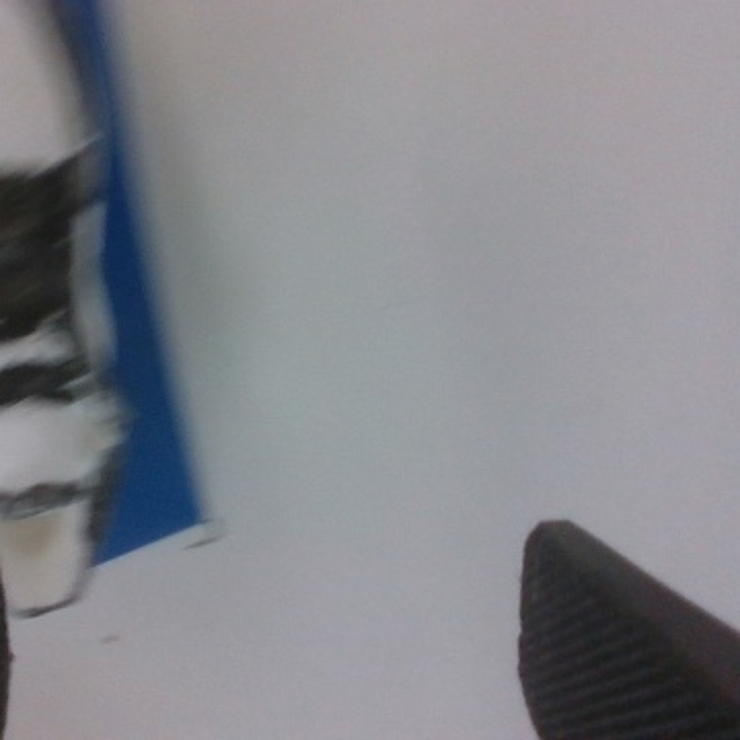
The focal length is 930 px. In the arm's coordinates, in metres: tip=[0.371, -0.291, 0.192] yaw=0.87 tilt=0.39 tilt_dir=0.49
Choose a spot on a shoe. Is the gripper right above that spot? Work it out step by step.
Shoe: at (1, 309)
Spot straight below the gripper: (67, 264)
Offset right in the image ≈ -0.017 m
Offset up in the image ≈ -0.008 m
Image right, in the arm's axes = (cos(yaw), sin(yaw)) = (cos(0.87), sin(0.87)) = (0.645, 0.764)
Image up, in the arm's axes = (-sin(yaw), cos(yaw)) = (-0.764, 0.645)
Move = offset right × image right + offset up × image up = -0.017 × (0.645, 0.764) + (-0.008) × (-0.764, 0.645) = (-0.005, -0.018) m
New position = tip + move = (0.371, -0.291) + (-0.005, -0.018) = (0.366, -0.309) m
Distance to move = √((-0.005)² + (-0.018)²) = 0.019 m
Lined up (within 0.02 m)? 0.019 < 0.02, so yes
